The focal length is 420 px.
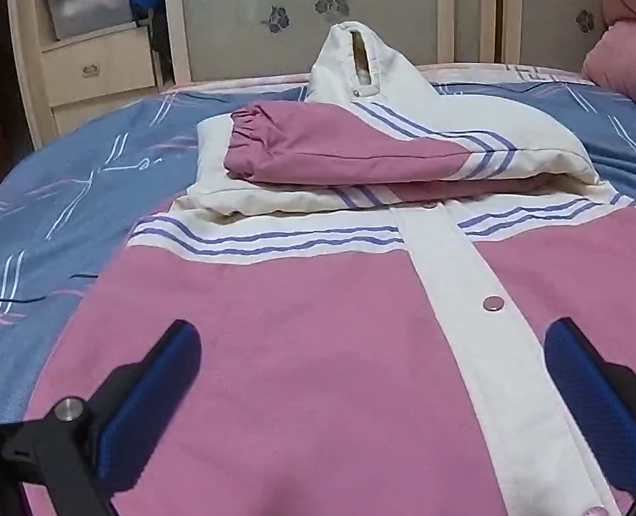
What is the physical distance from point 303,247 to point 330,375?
0.484ft

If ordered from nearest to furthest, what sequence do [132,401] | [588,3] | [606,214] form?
1. [132,401]
2. [606,214]
3. [588,3]

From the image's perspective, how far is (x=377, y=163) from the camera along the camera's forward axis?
0.382 meters

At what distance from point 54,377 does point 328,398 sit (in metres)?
0.186

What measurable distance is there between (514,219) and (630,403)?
34.2 centimetres

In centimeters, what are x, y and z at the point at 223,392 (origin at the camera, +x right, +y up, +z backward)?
(-5.9, -8.4, -24.4)

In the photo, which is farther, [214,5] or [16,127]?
[16,127]

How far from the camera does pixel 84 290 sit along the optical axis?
0.335 m

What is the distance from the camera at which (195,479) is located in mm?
198

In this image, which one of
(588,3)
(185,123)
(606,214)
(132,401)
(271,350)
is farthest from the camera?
(588,3)

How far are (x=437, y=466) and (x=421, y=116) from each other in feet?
1.273

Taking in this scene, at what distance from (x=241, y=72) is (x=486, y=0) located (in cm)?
75.6

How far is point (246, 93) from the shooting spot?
87.1cm

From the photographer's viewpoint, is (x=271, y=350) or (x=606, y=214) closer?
(x=271, y=350)

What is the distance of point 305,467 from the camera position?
0.205 meters

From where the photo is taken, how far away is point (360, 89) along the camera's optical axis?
0.615 m

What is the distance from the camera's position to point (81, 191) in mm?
515

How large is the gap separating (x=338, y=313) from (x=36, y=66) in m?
1.369

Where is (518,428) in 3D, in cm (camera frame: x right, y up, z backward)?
(11.3, -10.5, -21.0)

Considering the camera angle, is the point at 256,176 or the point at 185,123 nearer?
the point at 256,176

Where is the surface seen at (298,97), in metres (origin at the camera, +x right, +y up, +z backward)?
(-0.042, 0.310, -0.771)

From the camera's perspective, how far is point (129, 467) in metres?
0.078

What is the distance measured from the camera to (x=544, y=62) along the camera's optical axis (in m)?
1.062
